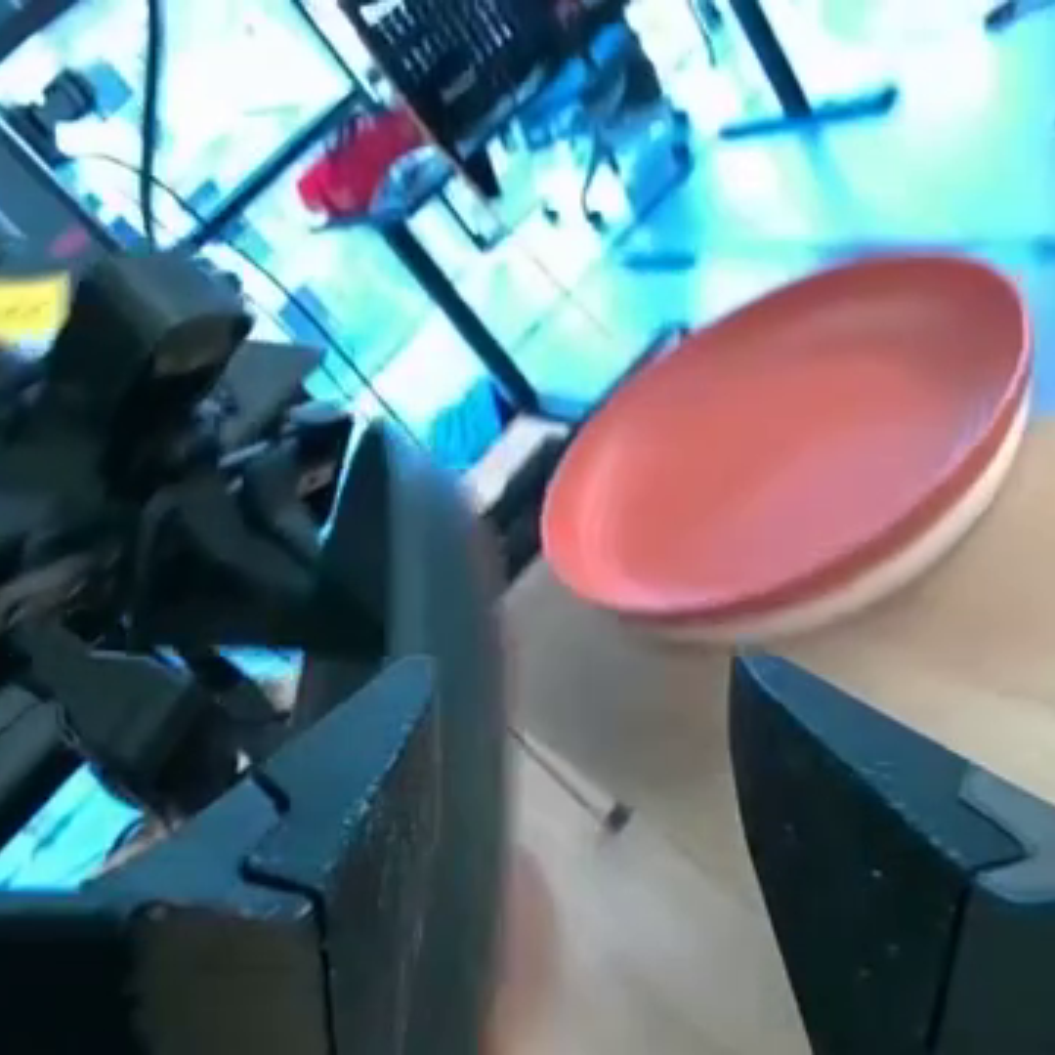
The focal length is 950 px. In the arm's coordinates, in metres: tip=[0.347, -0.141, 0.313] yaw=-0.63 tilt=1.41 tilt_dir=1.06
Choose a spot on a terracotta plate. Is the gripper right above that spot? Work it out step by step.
Terracotta plate: at (801, 441)
Spot straight below the gripper: below the picture
Offset right in the picture ~ 0.032 m
Offset up in the picture ~ 0.253 m
Picture right, in the arm's axes = (cos(yaw), sin(yaw)) = (cos(-0.63), sin(-0.63)) = (0.808, -0.589)
Picture up, in the arm's axes = (-sin(yaw), cos(yaw)) = (0.589, 0.808)
Move = offset right * picture right + offset up * picture up = 0.032 * (0.808, -0.589) + 0.253 * (0.589, 0.808) = (0.175, 0.186) m
Goal = tip + move = (0.347, -0.141) + (0.175, 0.186) = (0.522, 0.045) m
Length of the move = sqrt(0.175**2 + 0.186**2) = 0.255 m
Lined up (within 0.02 m)? 0.255 >= 0.02, so no
